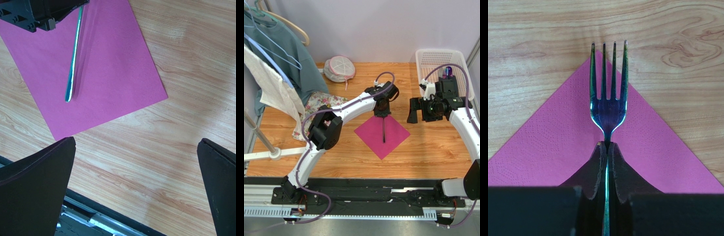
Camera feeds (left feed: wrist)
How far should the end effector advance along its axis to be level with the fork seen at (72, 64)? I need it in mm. Only counting the approach direction, the fork seen at (72, 64) is forward of the fingertip plane by 164 mm.
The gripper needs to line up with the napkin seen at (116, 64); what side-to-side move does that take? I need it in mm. The side-to-side move that centers the gripper on the napkin seen at (116, 64) is 26 mm left.
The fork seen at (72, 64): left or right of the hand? To center on the fork seen at (72, 64), the arm must translate left.
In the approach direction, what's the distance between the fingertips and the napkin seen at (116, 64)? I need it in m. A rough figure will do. The along-axis distance from the fingertips to the napkin seen at (116, 64) works out to 0.15 m.
